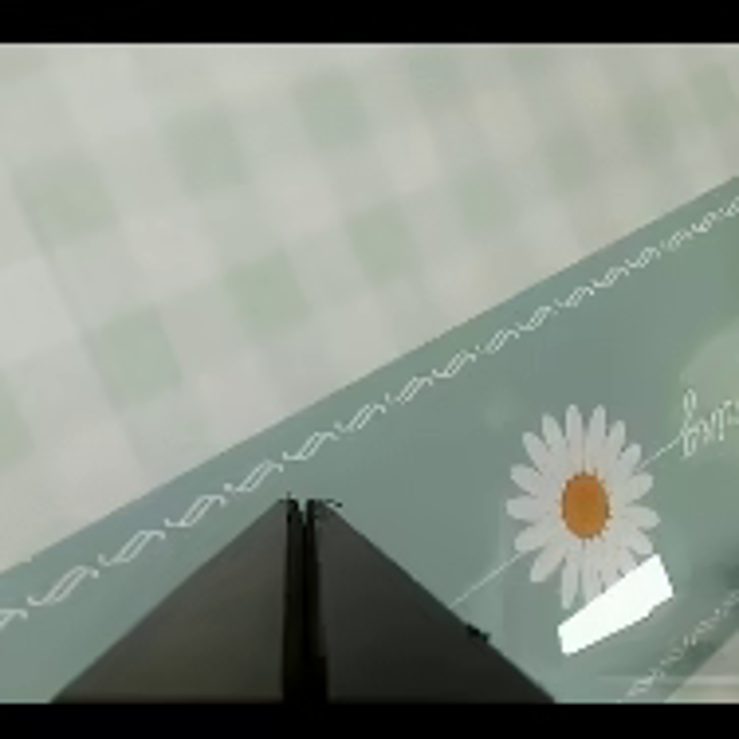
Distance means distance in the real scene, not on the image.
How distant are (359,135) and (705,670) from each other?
0.392m

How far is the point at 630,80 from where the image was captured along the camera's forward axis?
0.628m

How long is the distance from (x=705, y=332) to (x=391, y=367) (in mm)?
250

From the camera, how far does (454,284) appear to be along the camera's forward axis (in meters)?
0.536

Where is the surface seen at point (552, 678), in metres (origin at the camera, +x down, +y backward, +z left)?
(0.175, -0.538, -0.103)

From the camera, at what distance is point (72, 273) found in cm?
42.1

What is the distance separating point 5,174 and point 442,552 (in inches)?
11.43

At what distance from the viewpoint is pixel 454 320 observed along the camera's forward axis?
53.3 centimetres

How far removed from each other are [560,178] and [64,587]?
0.375 meters

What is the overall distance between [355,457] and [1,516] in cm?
17.9

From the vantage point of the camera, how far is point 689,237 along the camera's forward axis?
2.107 ft

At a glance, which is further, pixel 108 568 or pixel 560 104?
pixel 560 104

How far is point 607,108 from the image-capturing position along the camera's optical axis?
2.016 ft

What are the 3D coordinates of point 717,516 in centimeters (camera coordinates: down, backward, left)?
(9.6, -62.6, -22.6)

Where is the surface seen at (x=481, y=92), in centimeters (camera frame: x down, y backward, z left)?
(-16.2, -56.0, -6.5)

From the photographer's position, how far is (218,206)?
0.463 m

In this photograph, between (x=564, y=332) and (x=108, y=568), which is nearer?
(x=108, y=568)

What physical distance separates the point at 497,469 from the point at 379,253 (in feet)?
0.456

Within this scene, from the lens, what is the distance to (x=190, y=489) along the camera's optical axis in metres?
0.440

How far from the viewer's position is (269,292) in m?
0.474

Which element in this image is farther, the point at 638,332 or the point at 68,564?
the point at 638,332
